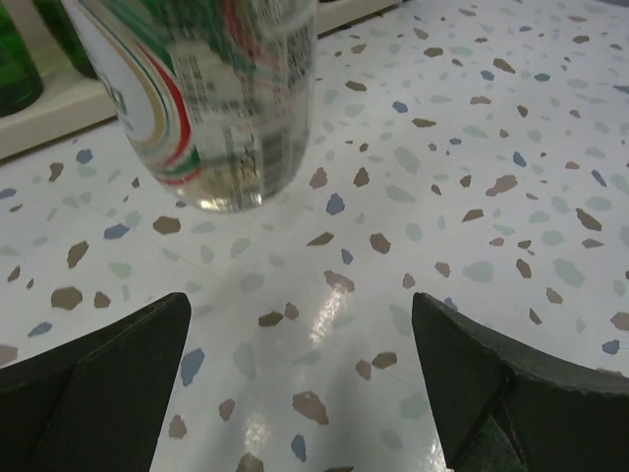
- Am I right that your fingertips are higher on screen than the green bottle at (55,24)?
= no
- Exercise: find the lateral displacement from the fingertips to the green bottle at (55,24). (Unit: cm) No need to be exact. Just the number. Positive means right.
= -17
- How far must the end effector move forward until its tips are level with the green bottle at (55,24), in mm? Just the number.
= 203
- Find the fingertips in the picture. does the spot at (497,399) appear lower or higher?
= lower
